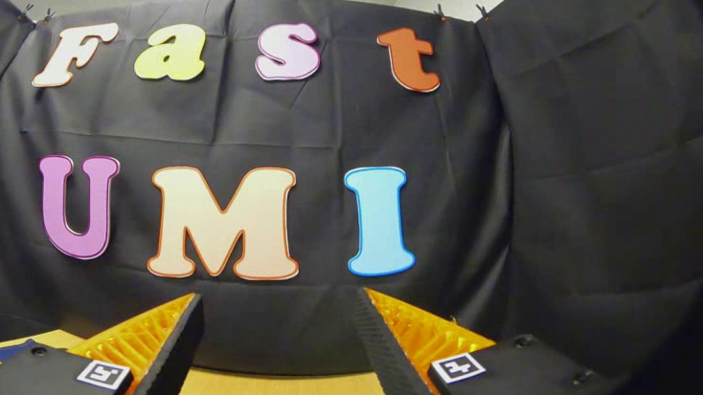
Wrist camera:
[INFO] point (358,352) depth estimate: 71.9 cm
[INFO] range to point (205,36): 70.1 cm
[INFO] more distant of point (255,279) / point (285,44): point (285,44)
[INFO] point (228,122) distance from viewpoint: 67.1 cm
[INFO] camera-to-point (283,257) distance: 66.8 cm
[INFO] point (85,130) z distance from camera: 53.4 cm
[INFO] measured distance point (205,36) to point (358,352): 109.9 cm
